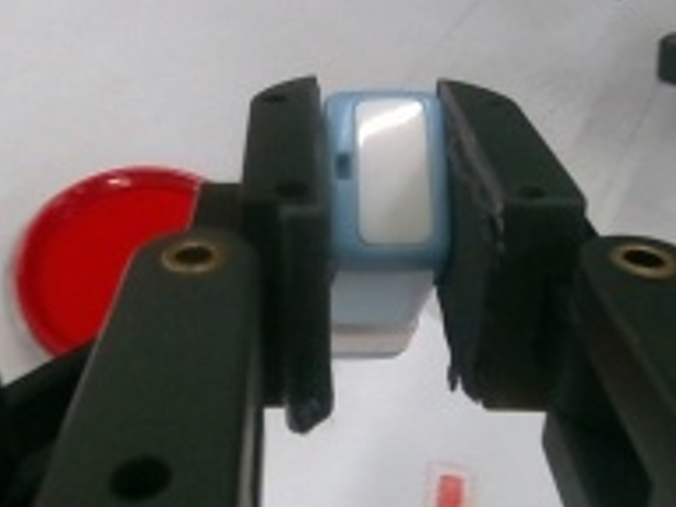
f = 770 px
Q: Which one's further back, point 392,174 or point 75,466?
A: Point 392,174
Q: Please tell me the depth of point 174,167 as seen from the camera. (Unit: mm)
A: 269 mm
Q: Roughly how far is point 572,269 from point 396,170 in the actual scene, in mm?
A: 28 mm
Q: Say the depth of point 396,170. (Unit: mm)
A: 103 mm
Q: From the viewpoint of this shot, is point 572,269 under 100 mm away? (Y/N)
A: Y
